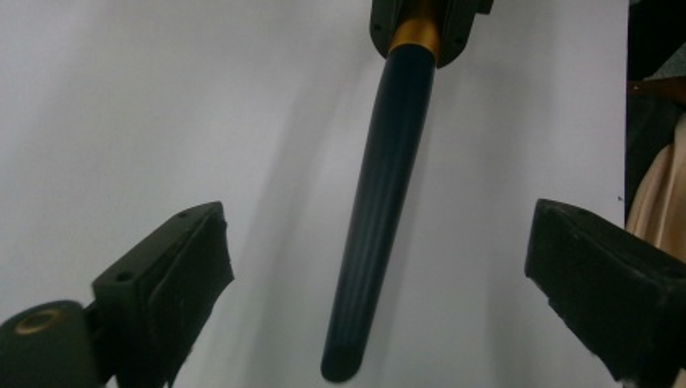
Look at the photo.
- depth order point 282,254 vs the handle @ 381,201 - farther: point 282,254
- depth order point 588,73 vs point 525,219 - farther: point 588,73
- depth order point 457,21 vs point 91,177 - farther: point 91,177
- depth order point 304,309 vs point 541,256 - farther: point 304,309
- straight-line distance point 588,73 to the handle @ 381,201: 17.1 centimeters
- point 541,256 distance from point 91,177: 17.4 centimeters
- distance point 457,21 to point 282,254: 10.9 centimeters
